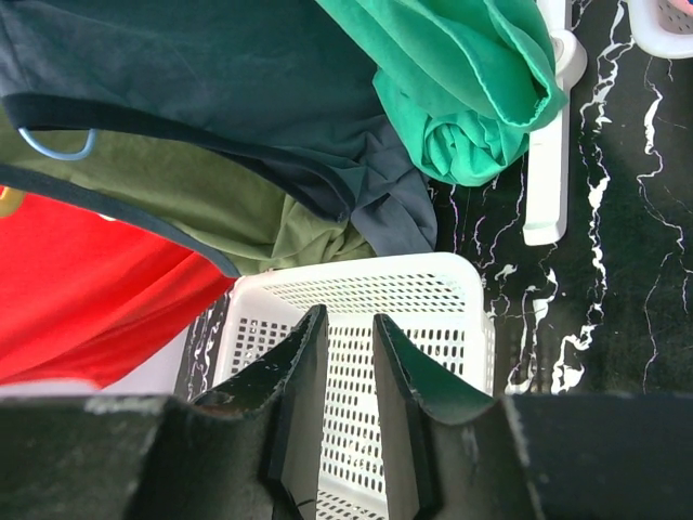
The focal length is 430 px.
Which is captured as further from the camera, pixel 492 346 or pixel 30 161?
pixel 492 346

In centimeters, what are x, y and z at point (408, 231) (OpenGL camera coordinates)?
(6.2, 3.6, -45.6)

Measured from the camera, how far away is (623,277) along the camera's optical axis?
332 mm

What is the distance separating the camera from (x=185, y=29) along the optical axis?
12.20 inches

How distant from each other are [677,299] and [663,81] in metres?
0.183

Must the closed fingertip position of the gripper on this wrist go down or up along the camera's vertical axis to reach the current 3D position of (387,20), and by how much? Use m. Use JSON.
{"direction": "up", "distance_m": 0.149}

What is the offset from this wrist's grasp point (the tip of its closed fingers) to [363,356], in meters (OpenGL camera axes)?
(0.016, -0.088, -0.345)

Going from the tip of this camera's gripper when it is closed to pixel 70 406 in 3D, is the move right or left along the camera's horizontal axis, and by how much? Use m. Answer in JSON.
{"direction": "left", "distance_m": 0.021}

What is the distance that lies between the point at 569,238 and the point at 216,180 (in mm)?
332

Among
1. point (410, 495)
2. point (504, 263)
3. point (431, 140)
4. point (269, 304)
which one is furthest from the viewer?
point (269, 304)

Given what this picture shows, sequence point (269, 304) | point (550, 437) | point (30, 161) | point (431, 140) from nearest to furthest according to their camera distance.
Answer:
point (550, 437) → point (30, 161) → point (431, 140) → point (269, 304)

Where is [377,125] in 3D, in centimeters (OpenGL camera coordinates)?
(3.1, 16.0, -48.7)

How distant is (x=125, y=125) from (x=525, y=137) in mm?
343

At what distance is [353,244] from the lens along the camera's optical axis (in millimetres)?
493

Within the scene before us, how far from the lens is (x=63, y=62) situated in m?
0.245

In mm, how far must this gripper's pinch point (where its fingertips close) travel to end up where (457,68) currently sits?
206

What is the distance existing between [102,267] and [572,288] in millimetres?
503

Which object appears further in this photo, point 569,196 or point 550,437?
point 569,196

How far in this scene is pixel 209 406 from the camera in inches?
2.79

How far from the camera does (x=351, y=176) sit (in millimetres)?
414

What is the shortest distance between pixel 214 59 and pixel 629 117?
0.346 metres

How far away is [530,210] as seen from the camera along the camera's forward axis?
14.90 inches

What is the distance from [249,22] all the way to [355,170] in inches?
6.29

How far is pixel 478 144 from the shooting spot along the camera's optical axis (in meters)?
0.420

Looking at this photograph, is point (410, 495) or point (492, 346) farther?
point (492, 346)

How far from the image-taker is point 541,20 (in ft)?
0.872

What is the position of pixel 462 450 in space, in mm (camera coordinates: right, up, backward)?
(13, -21, -48)
